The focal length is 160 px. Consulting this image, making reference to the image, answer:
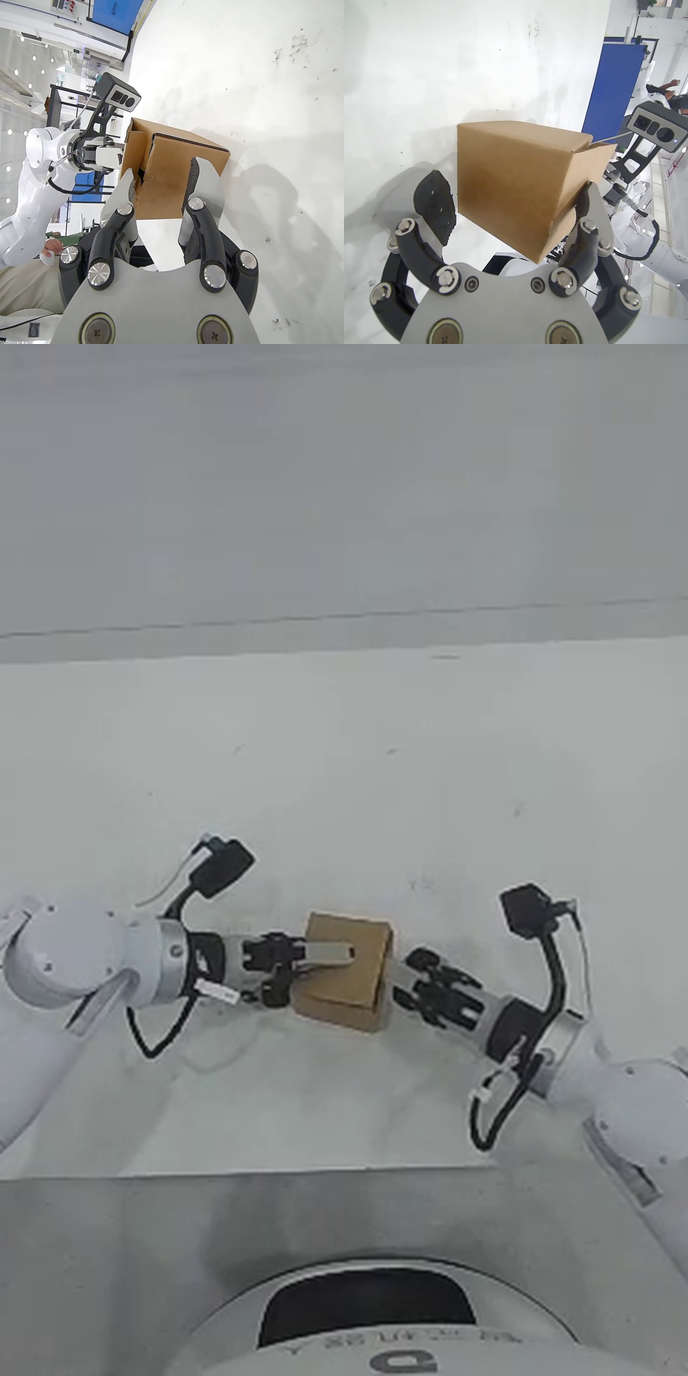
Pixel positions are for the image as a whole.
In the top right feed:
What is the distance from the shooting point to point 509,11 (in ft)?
0.378

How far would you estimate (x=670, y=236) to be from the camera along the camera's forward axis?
16.820 ft

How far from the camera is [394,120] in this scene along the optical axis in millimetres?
73

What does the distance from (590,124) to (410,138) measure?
1135mm

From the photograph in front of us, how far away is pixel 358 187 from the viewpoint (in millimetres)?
67

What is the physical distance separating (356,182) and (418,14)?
86mm

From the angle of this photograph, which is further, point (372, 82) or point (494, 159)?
point (494, 159)

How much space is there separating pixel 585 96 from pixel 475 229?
0.448 m

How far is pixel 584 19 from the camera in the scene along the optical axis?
256 millimetres

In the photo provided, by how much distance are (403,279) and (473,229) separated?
0.100 meters

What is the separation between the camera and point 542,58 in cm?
18.1

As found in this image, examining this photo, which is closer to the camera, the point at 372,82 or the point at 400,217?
the point at 372,82

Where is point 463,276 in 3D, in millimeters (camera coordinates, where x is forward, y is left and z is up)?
(60, 21, -43)

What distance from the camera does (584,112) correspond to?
0.501m

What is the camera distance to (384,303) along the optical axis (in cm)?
5.5

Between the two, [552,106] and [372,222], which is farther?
[552,106]

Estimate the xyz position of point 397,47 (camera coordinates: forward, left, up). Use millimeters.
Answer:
(64, 54, 57)
